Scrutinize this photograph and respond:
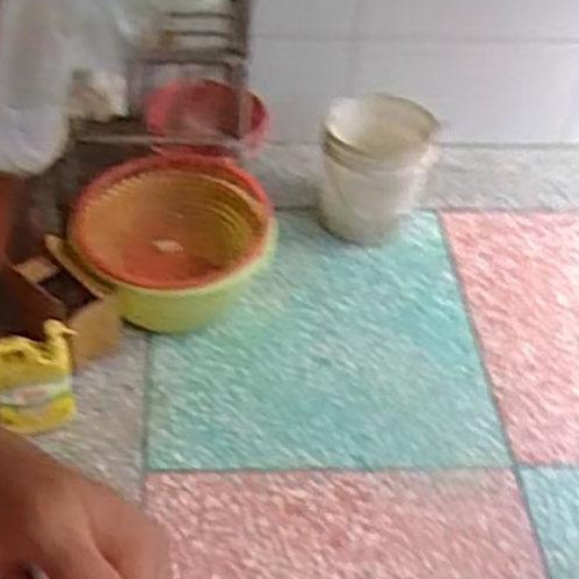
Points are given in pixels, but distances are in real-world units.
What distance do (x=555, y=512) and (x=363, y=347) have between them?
498 millimetres

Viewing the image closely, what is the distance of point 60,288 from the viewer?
188.5 centimetres

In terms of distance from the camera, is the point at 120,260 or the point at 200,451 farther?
the point at 120,260

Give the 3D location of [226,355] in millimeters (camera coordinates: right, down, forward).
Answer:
(-130, 137, 1916)

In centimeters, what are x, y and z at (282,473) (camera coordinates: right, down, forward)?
(-1.3, 34.4, 171.8)

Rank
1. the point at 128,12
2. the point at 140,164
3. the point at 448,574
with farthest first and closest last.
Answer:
the point at 140,164, the point at 128,12, the point at 448,574

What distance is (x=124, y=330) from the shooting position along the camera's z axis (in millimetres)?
1934

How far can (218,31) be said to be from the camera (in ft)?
6.46

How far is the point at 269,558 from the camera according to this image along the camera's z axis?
1.59 meters

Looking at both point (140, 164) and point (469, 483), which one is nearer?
point (469, 483)

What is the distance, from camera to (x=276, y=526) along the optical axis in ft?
5.39

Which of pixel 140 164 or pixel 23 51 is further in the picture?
pixel 140 164

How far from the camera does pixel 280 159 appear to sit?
2.38 metres

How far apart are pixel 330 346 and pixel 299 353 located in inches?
2.68

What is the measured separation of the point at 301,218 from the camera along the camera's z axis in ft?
7.31

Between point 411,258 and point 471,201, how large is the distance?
0.905ft

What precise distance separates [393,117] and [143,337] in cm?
78.3

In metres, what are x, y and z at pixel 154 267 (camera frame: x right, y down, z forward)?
(-0.292, -0.047, 1.999)

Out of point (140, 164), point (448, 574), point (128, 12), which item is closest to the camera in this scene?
point (448, 574)

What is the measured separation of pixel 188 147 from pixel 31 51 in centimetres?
43.3

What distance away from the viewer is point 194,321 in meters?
1.93

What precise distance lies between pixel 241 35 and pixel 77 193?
1.602 feet

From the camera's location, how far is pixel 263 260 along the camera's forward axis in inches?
78.00
